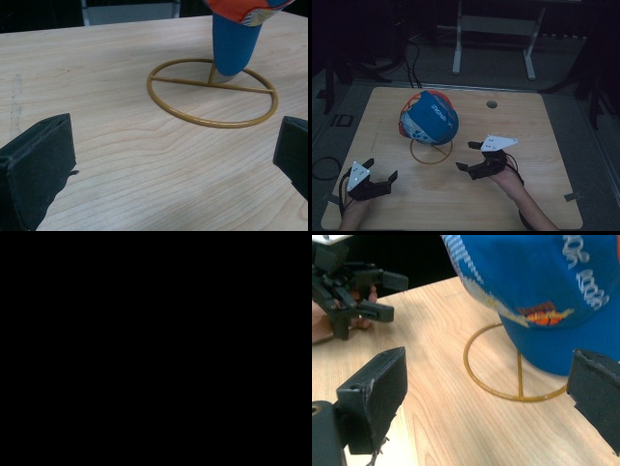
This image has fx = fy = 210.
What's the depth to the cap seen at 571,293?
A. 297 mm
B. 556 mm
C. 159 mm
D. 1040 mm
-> C
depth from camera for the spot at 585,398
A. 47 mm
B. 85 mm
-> B
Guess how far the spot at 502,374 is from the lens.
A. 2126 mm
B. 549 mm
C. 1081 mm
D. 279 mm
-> D
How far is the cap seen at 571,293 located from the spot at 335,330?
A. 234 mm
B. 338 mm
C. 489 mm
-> B
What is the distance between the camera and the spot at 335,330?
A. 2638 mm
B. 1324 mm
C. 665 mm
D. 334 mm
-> D
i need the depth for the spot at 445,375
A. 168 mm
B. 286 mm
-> B
